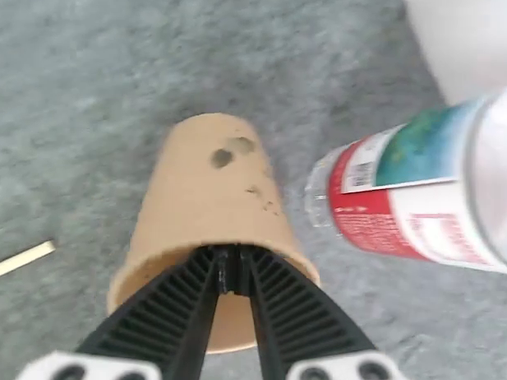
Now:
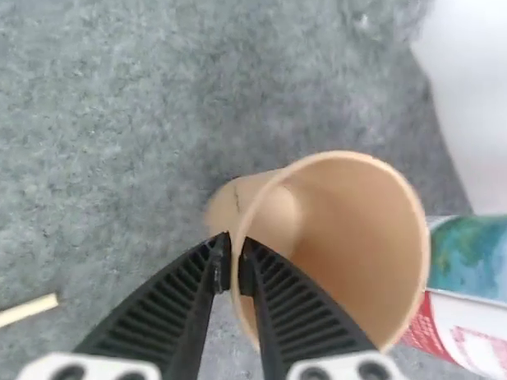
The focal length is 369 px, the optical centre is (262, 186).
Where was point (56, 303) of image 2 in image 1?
[53, 249]
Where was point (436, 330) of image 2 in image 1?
[399, 223]
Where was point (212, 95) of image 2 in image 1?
[177, 38]
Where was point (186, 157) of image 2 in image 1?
[159, 102]
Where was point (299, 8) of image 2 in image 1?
out of view
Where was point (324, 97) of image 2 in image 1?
[294, 28]
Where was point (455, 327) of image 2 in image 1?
[411, 216]
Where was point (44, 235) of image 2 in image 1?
[33, 188]
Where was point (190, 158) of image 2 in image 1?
[162, 103]
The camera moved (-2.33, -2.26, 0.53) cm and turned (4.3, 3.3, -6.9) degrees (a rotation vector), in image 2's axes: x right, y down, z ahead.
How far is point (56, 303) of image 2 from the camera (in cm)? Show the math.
Match in image 1: (53, 249)
Lens distortion: small
Corrected for the turn = (53, 249) rotated by (-4.3, -3.3, 6.9) degrees = (13, 252)
Parallax in y = 252 - 303 = -51 px
Pixels from centre = 252 - 186 = 66 px
Depth = (focal length × move down - pixels from centre × move ahead) / parallax = (369 × (-2.26) - 66 × 0.53) / (-51) = (-833.94 - 34.98) / (-51) = -868.92 / (-51) = 17.0 cm
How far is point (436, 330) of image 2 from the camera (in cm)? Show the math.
Match in image 1: (399, 223)
Lens distortion: small
Corrected for the turn = (399, 223) rotated by (-4.3, -3.3, 6.9) degrees = (370, 265)
Parallax in x = 370 - 436 = -66 px
Pixels from centre = 370 - 262 = 108 px
Depth = (focal length × move right - pixels from centre × move ahead) / parallax = (369 × (-2.33) - 108 × 0.53) / (-66) = (-859.77 - 57.24) / (-66) = -917.01 / (-66) = 13.9 cm
